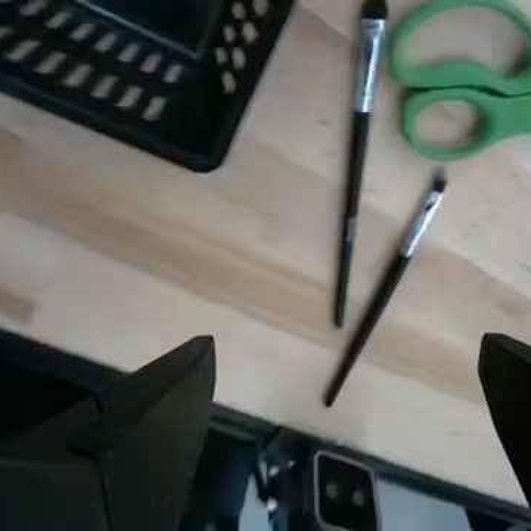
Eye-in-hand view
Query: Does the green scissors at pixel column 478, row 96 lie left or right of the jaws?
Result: right
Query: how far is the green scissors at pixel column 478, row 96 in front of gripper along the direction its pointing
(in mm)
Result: roughly 81 mm
